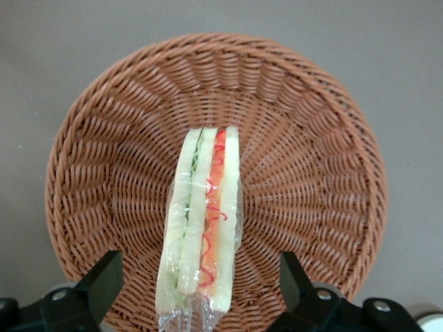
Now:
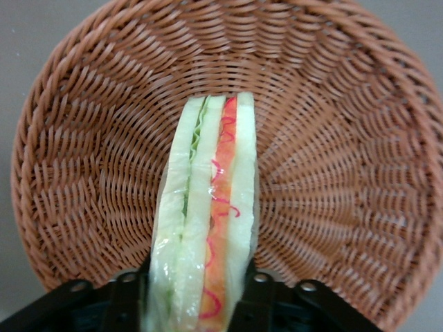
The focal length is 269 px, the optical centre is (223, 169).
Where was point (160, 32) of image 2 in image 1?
[146, 84]
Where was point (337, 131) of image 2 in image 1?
[293, 136]
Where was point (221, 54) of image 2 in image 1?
[194, 91]
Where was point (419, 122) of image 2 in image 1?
[344, 121]
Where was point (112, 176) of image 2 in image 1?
[122, 198]
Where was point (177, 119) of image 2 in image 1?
[168, 145]
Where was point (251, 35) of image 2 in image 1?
[214, 75]
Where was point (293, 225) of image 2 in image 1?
[272, 214]
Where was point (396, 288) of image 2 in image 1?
[357, 250]
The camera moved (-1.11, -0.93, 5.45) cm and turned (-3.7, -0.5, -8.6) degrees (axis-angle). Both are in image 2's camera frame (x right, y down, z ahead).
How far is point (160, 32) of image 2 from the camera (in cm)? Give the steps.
Match in image 1: (146, 84)
Lens distortion: small
Corrected for the turn = (146, 84) rotated by (3.7, 0.5, 8.6) degrees = (162, 54)
Shift in y = 54 − 32 = 22 px
Pixels from centre = 54 − 169 = -115 px
Depth = (focal length × move down − pixels from centre × move ahead) ÷ shift = (269 × (-0.93) − (-115) × 5.45) ÷ 22 = (-250.17 − (-626.75)) ÷ 22 = 376.58 ÷ 22 = 17.1 cm
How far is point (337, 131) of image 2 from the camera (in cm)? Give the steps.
Match in image 1: (293, 136)
Lens distortion: small
Corrected for the turn = (293, 136) rotated by (3.7, 0.5, 8.6) degrees = (302, 129)
Shift in x = 302 − 337 = -35 px
Pixels from centre = 302 − 223 = 79 px
Depth = (focal length × move right − pixels from centre × move ahead) ÷ shift = (269 × (-1.11) − 79 × 5.45) ÷ (-35) = (-298.59 − 430.55) ÷ (-35) = -729.14 ÷ (-35) = 20.8 cm
